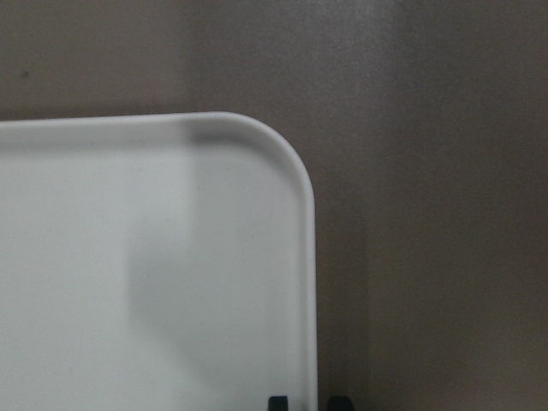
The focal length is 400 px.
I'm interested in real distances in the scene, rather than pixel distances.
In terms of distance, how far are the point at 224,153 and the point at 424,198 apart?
7.7 centimetres

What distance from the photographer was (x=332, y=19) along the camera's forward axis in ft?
0.490

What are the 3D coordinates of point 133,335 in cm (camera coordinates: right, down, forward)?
(-5.6, 5.1, 15.5)

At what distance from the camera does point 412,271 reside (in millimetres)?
149

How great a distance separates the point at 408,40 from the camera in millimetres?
147

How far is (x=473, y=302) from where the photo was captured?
5.81 inches

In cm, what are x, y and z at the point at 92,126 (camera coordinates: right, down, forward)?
(-6.9, -2.9, 14.9)

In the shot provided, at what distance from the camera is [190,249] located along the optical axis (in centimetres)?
15.3

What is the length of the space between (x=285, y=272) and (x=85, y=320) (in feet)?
0.268

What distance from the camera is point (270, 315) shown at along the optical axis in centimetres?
15.1

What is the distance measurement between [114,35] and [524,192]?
168 millimetres

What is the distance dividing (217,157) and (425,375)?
0.115 m

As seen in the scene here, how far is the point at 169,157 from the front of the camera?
15.4 cm

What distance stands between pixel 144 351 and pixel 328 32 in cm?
14.2

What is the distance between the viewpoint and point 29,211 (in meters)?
0.158

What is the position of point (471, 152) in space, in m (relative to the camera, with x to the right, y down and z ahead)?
(0.072, -0.019, 0.146)

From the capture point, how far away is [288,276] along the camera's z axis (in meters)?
0.150

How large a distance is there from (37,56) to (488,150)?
18.1 centimetres
